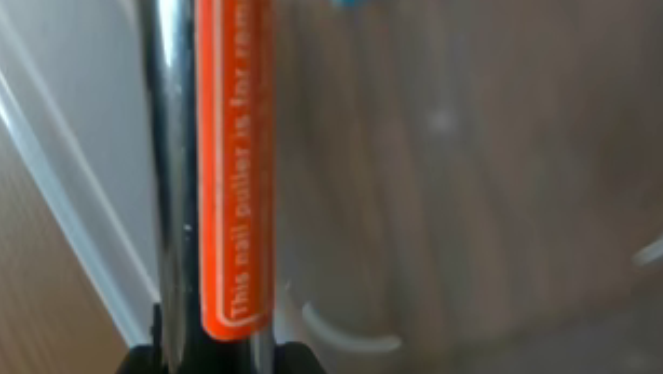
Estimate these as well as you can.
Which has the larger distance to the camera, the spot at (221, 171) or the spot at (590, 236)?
spot at (590, 236)
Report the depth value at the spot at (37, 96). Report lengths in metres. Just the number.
0.242
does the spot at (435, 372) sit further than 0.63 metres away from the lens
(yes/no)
no
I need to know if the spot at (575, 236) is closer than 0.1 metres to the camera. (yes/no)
no
